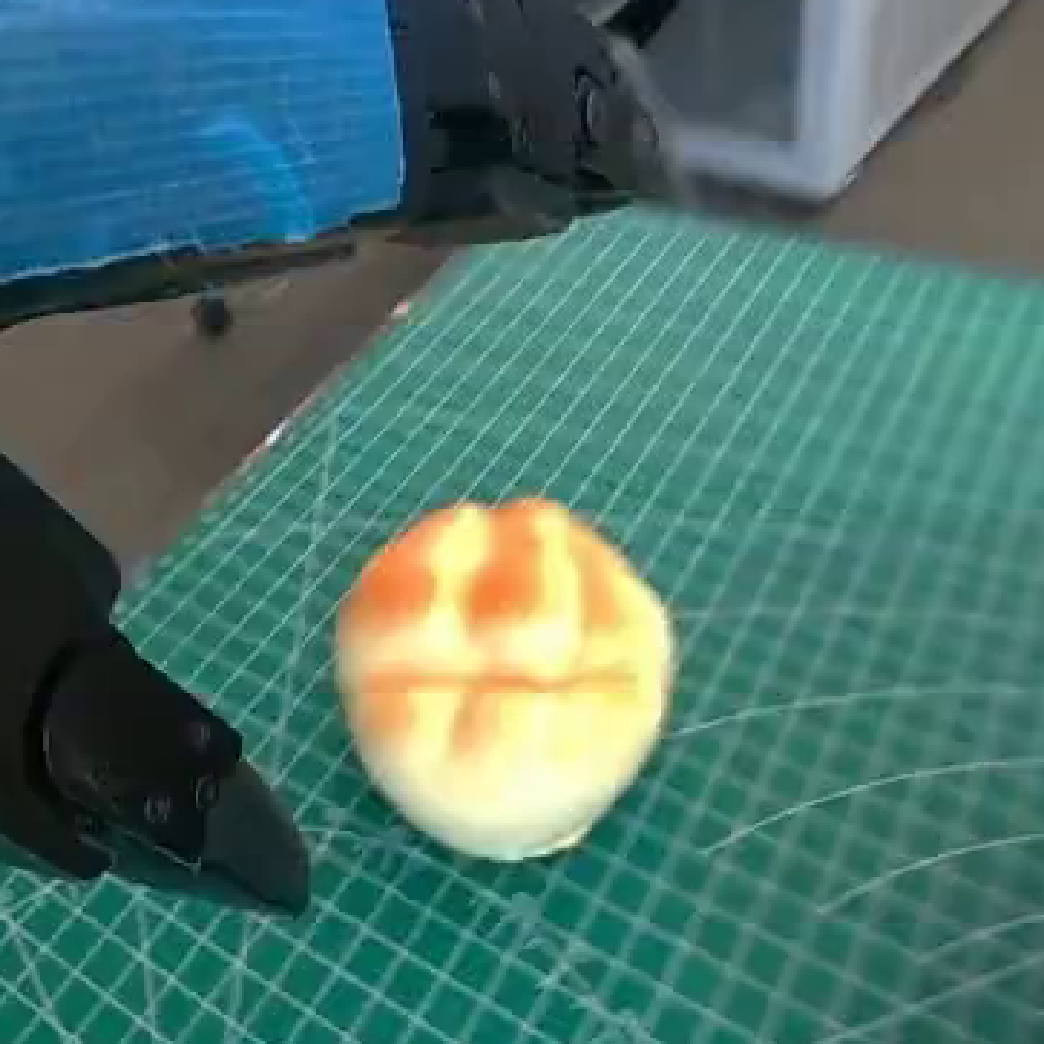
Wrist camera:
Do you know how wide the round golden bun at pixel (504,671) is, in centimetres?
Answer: 7.6
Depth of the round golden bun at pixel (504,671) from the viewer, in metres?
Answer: 0.233
